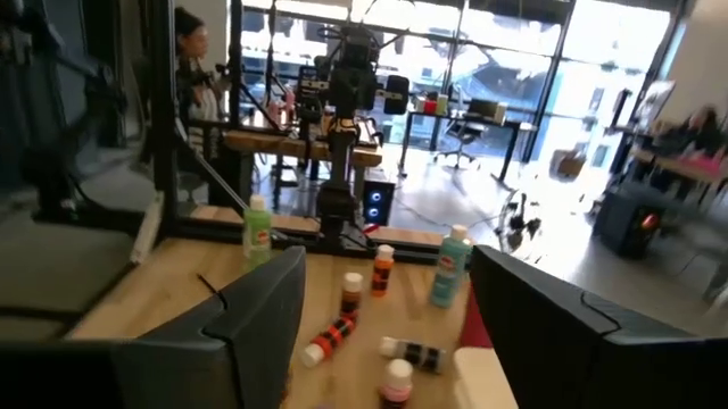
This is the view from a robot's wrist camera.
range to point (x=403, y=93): 61.6 centimetres.
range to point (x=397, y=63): 452.0 centimetres.
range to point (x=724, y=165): 271.2 centimetres.
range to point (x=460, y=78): 459.6 centimetres.
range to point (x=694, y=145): 300.3 centimetres.
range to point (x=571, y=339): 6.6 centimetres.
